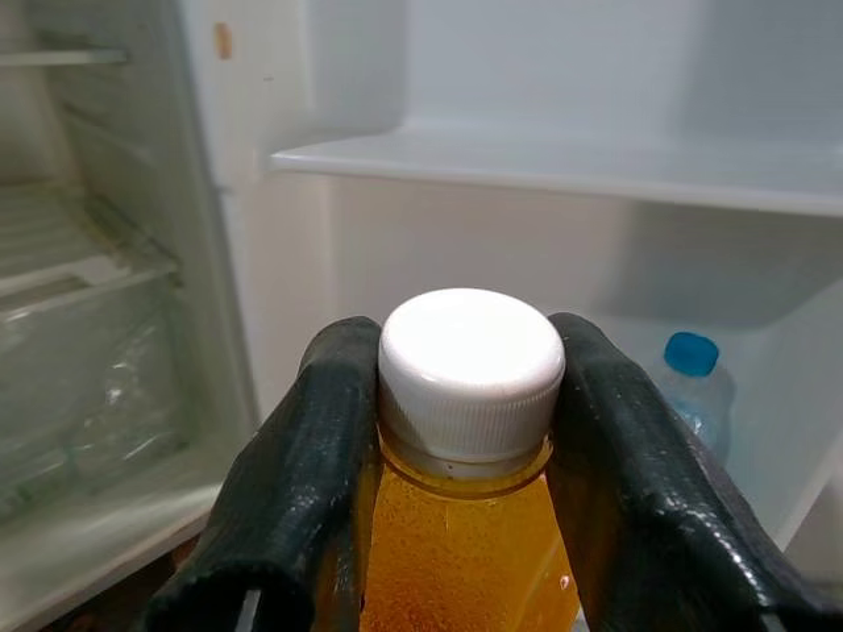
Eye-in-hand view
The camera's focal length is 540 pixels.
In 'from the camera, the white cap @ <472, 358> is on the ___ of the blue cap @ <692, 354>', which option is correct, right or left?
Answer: left
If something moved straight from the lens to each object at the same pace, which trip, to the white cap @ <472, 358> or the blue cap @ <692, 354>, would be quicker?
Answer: the white cap
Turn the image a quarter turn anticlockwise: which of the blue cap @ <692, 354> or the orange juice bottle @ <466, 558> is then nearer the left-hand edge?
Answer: the blue cap
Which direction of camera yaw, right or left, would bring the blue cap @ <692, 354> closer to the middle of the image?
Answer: right
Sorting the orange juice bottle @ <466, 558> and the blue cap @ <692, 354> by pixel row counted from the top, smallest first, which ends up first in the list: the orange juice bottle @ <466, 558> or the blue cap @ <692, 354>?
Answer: the blue cap
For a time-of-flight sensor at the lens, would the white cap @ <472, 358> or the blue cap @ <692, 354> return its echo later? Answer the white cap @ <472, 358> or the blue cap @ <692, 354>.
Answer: the blue cap
